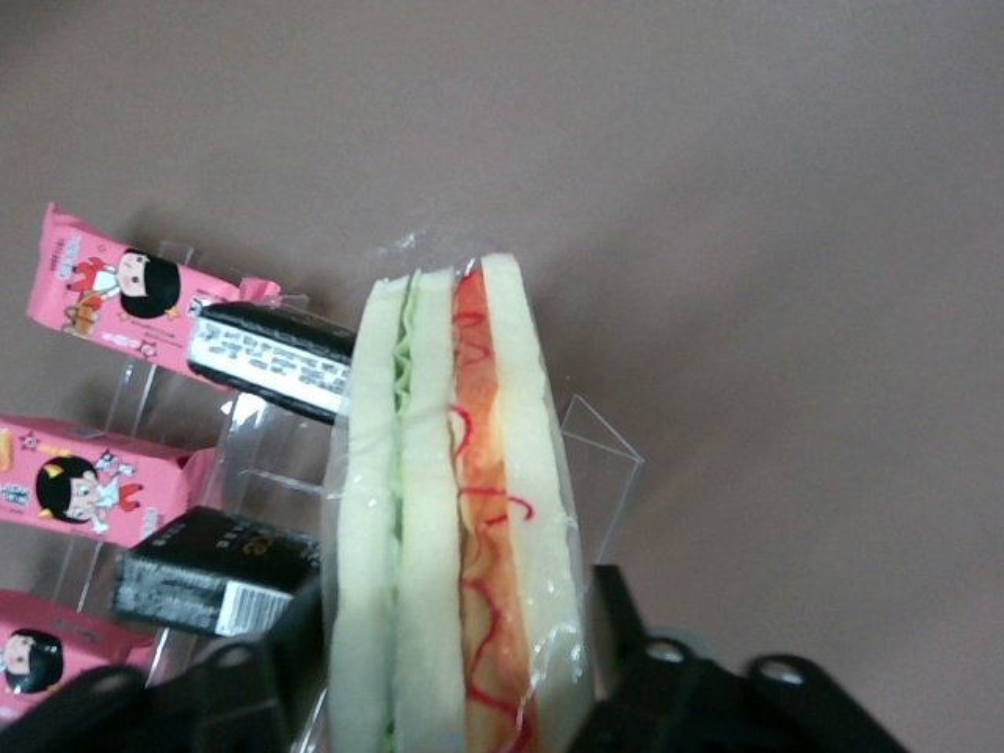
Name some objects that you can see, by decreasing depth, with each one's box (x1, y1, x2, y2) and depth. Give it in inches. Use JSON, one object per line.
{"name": "clear acrylic display stand", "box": [0, 243, 643, 753], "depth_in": 13.5}
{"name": "pink snack package", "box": [0, 590, 152, 723], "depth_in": 11.7}
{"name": "pink snack package", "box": [0, 416, 215, 547], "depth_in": 11.3}
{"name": "pink snack package", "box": [27, 204, 279, 384], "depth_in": 10.9}
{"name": "black box", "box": [111, 507, 320, 635], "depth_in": 8.5}

